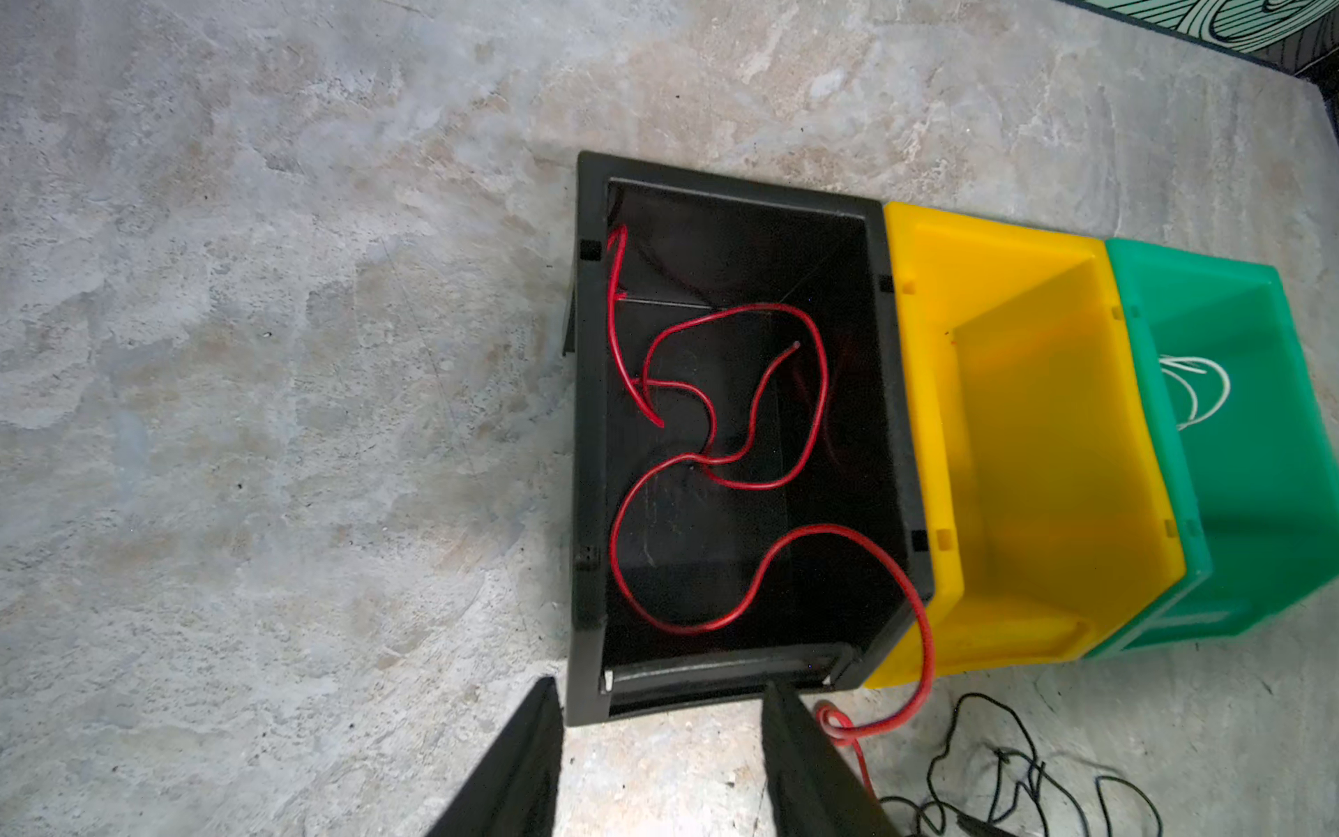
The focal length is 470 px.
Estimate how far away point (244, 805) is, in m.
0.164
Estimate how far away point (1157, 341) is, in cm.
27.8
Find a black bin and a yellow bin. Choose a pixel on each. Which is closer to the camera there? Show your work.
Black bin: pixel (727, 242), depth ≈ 19.3 cm
Yellow bin: pixel (1048, 510), depth ≈ 22.6 cm
Comparison: 19.3 < 22.6
Closer to the camera: black bin
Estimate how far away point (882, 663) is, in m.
0.183
